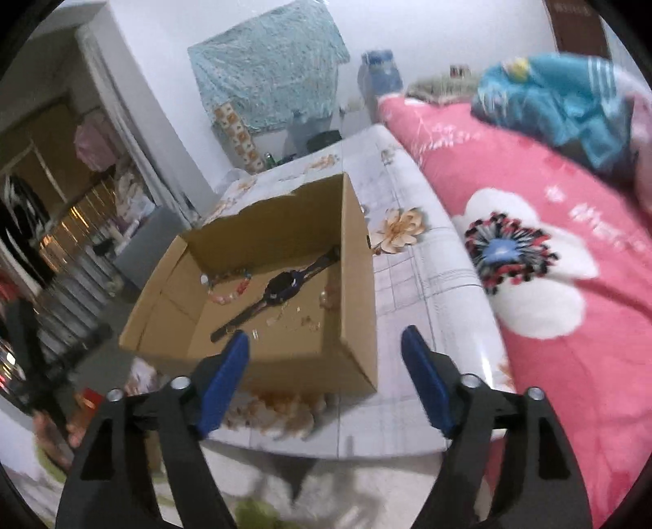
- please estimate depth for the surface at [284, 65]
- 59.7 inches
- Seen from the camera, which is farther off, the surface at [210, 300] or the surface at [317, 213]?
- the surface at [210, 300]
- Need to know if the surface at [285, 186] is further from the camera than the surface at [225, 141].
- no
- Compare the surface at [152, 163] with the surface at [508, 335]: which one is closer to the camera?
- the surface at [508, 335]
